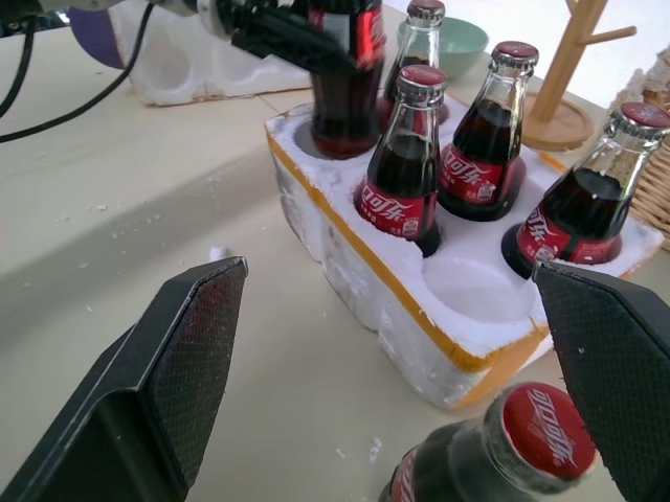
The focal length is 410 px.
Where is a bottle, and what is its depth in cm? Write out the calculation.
Location: (483, 173)
Opposite edges: (477, 220), (496, 46)
Size in pixels = sqrt((496 - 477)**2 + (220 - 46)**2) = 175 px
True size ~ 11.3 cm
Distance = focal length * true size / size in pixels = 410 * 11.3 / 175 = 26.5 cm
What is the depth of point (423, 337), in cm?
23.7
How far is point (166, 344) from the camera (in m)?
0.062
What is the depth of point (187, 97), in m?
0.528
